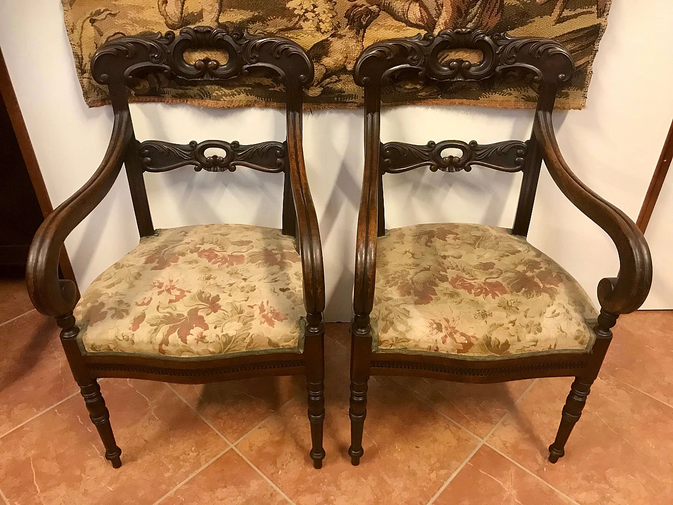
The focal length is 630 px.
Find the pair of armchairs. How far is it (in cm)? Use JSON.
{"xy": [281, 272], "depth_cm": 133.0}
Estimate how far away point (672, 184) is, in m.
1.674
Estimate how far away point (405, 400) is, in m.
1.614
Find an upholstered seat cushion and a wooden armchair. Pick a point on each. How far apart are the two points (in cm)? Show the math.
Upholstered seat cushion: pixel (197, 295), depth ~ 126.8 cm
Wooden armchair: pixel (192, 266), depth ~ 135.1 cm
Gap across the image ~ 6.4 cm
Depth gap = 135.1 - 126.8 = 8.3 cm
Straight-line distance = sqrt(gap across the image**2 + depth gap**2) = sqrt(6.4**2 + 8.3**2) = 10.5 cm
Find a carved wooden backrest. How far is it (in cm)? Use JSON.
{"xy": [204, 71], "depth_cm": 137.3}
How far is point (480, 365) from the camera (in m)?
1.234
